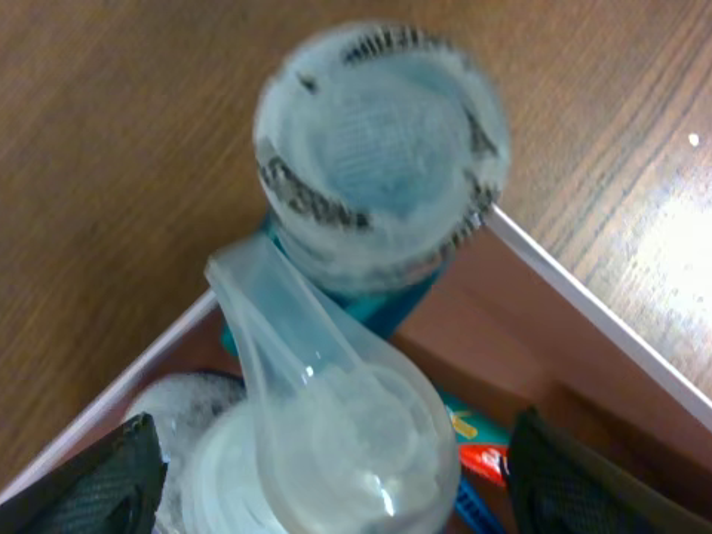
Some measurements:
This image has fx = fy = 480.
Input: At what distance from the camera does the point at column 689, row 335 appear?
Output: About 23.2 cm.
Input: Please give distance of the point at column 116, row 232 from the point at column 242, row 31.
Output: About 12.2 cm.
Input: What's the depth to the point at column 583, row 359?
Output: About 18.0 cm.
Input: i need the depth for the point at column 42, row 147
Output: About 23.6 cm.
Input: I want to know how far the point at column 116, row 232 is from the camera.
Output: About 23.1 cm.
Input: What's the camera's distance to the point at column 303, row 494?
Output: About 7.9 cm.
